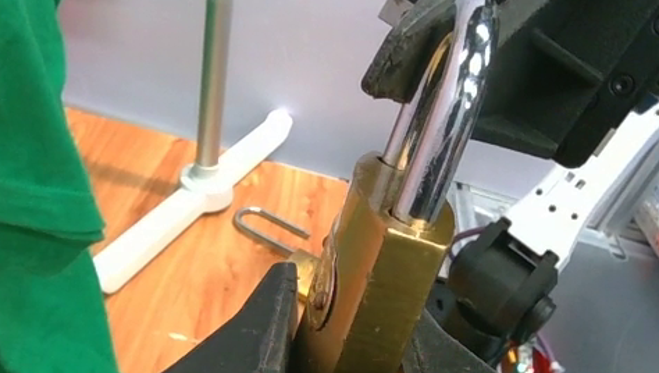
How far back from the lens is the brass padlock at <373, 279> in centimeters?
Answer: 9.5
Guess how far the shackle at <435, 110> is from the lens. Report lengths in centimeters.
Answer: 9.1
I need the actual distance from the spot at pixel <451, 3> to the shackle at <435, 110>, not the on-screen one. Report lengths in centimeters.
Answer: 4.4
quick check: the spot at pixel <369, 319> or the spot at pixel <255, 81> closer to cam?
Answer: spot at pixel <369, 319>
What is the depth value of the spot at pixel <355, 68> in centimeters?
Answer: 74.3
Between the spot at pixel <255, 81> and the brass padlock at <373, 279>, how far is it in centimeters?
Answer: 69.4
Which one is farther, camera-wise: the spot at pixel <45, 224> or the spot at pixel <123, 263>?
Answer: spot at pixel <123, 263>
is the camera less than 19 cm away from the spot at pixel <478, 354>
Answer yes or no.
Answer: yes
